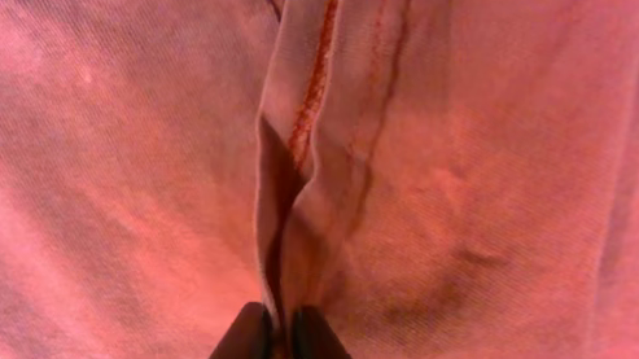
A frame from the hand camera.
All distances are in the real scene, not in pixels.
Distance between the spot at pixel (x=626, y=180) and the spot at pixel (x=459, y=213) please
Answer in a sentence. From the spot at pixel (x=626, y=180) to the spot at pixel (x=459, y=213) it is 0.040 m.
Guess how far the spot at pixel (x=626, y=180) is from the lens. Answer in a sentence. The distance from the camera to the spot at pixel (x=626, y=180) is 0.108 m.
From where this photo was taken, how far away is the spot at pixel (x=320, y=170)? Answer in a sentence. The range from the camera to the spot at pixel (x=320, y=170) is 0.101 m.
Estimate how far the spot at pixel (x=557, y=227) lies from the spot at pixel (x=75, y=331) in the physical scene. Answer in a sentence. The 3D distance between the spot at pixel (x=75, y=331) and the spot at pixel (x=557, y=227) comes to 0.128 m.
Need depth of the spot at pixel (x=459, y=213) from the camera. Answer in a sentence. The camera sees the spot at pixel (x=459, y=213) at a depth of 0.108 m.
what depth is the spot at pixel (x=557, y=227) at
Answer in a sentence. The spot at pixel (x=557, y=227) has a depth from the camera of 0.109 m.
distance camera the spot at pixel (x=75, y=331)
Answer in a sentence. Measured from the camera, the spot at pixel (x=75, y=331) is 0.109 m away.
